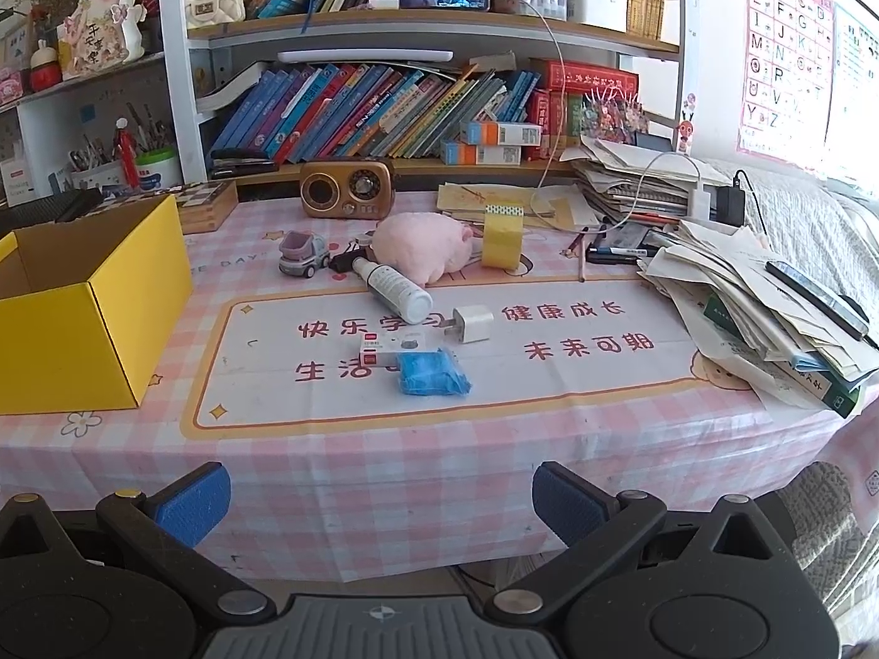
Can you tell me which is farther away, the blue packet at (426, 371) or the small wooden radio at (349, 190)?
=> the small wooden radio
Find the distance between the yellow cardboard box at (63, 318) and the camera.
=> 29.4 centimetres
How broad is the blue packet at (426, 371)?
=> 3.3 centimetres
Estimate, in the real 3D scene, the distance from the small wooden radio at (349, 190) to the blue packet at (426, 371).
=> 39.7 centimetres
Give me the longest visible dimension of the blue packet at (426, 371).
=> 4.9 centimetres
